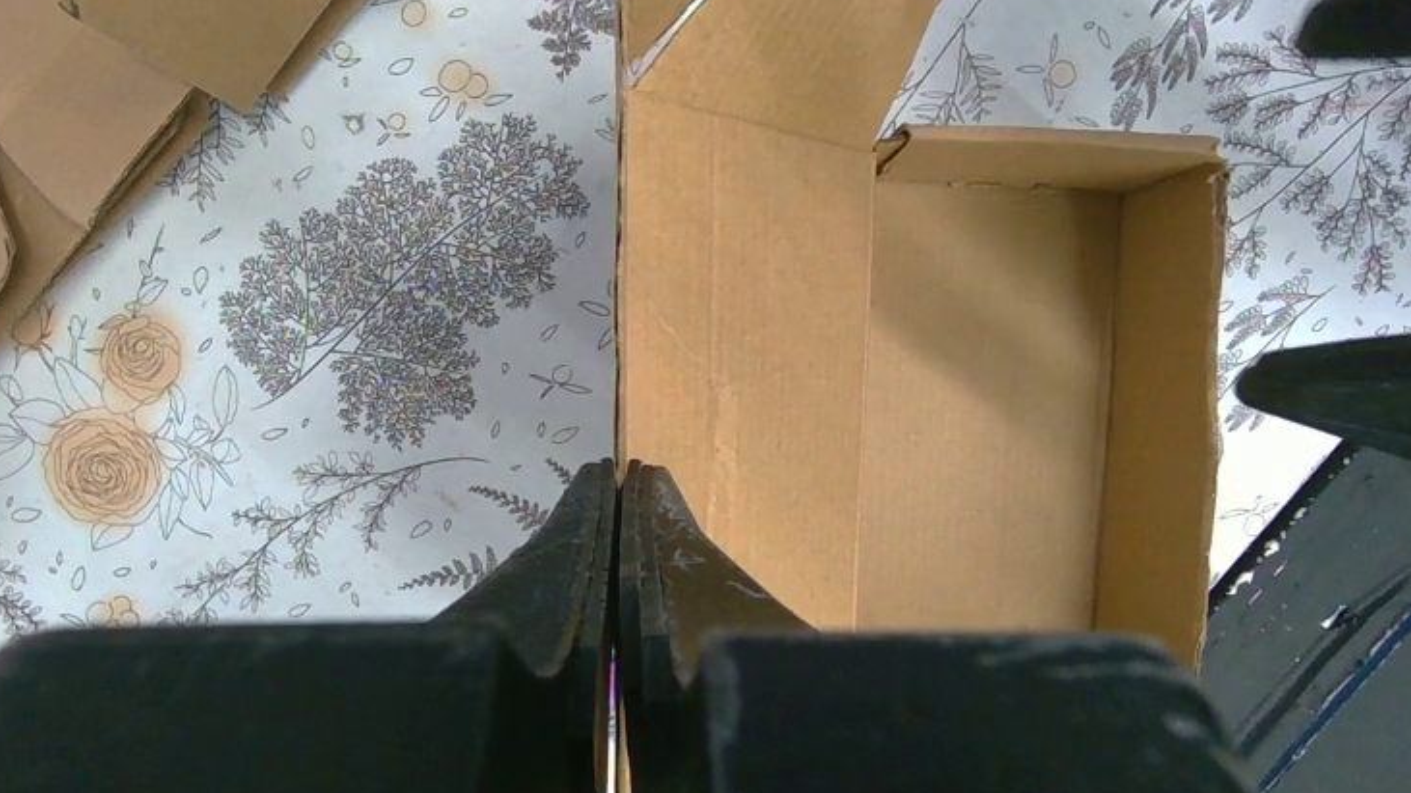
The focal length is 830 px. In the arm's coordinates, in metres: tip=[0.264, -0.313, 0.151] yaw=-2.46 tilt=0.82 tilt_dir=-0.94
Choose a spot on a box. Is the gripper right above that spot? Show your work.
Box: at (977, 390)
Where the gripper would land: (613, 413)
Error right in the picture ≈ 0.123 m
Error up in the picture ≈ 0.009 m
Picture right, in the arm's axes = (cos(yaw), sin(yaw)) = (cos(-2.46), sin(-2.46)) = (-0.777, -0.630)
Picture up, in the arm's axes = (-sin(yaw), cos(yaw)) = (0.630, -0.777)
Move = error right × picture right + error up × picture up = 0.123 × (-0.777, -0.630) + 0.009 × (0.630, -0.777) = (-0.090, -0.084) m
New position = tip + move = (0.264, -0.313) + (-0.090, -0.084) = (0.174, -0.397) m
Distance to move = √((-0.090)² + (-0.084)²) = 0.123 m
Lined up (within 0.02 m)? 0.123 ≥ 0.02, so no
